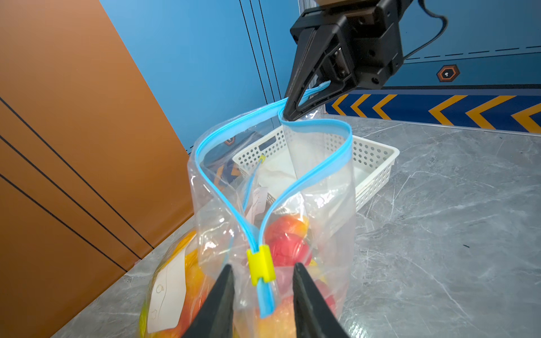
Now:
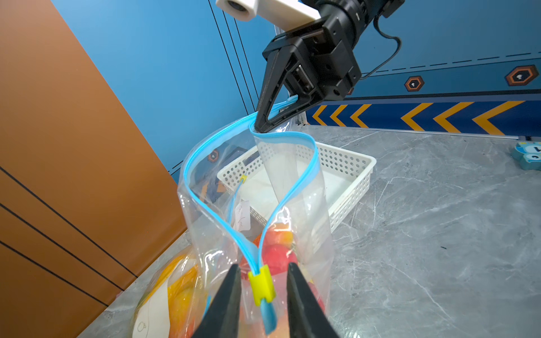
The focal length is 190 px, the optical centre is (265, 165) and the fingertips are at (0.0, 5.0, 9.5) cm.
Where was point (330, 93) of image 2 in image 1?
[365, 81]
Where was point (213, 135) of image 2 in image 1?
[234, 120]
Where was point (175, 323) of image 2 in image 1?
[190, 289]
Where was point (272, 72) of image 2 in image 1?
[307, 55]
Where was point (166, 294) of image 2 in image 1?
[183, 263]
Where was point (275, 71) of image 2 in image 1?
[310, 53]
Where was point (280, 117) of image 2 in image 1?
[310, 104]
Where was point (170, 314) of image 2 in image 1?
[186, 281]
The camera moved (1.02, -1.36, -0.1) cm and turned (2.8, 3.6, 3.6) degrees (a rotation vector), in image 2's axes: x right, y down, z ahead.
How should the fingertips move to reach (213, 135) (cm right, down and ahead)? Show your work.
Match in image 1: (234, 120)
Lens distortion: small
With the camera's turn undone = (234, 120) rotated by (-2.8, -3.6, -3.6) degrees = (219, 132)
Disparity in x = 219 - 213 = 6 px, too small to triangulate
Depth by eye ≈ 18.8 cm
Right of the camera ≈ -5.1 cm
Down from the camera ≈ -2.8 cm
From the fingertips = (right, down, depth) - fingertips = (-5.1, -2.8, 18.8) - (0.0, 5.0, 9.5) = (-5.1, -7.8, 9.3) cm
Between the fingers? no
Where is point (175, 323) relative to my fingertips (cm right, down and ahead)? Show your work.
Match in image 1: (190, 289)
Lens distortion: small, but non-square pixels can throw off triangulation
Depth by eye ≈ 25.1 cm
Right of the camera ≈ -11.8 cm
Down from the camera ≈ 19.6 cm
From the fingertips = (right, down, depth) - fingertips = (-11.8, 19.6, 25.1) - (0.0, 5.0, 9.5) = (-11.8, 14.6, 15.6) cm
Between the fingers? no
